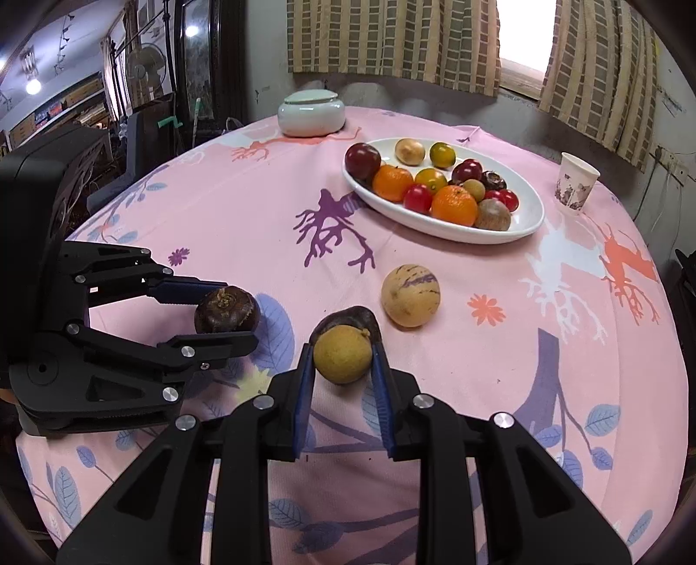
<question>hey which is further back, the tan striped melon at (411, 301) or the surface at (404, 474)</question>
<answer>the tan striped melon at (411, 301)</answer>
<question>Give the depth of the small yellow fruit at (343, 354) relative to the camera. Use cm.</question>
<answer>10.4 cm</answer>
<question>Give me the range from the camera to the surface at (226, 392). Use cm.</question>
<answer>15.0 cm</answer>
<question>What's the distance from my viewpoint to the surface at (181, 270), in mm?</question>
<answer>226 mm</answer>
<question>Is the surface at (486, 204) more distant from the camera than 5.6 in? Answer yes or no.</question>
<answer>yes</answer>
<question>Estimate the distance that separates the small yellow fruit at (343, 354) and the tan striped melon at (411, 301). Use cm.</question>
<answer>7.1 cm</answer>
